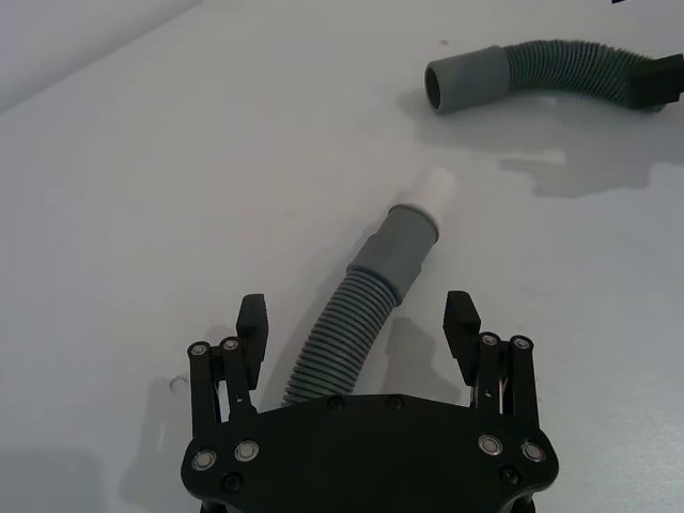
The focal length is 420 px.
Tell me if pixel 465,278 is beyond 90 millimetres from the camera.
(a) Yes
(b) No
a

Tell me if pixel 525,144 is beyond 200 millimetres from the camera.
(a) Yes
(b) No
a

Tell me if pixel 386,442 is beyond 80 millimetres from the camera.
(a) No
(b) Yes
b

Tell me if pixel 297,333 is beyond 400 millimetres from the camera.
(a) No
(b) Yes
a

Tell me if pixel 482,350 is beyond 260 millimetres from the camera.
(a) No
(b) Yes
a

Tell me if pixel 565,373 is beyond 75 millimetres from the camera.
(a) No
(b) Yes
b

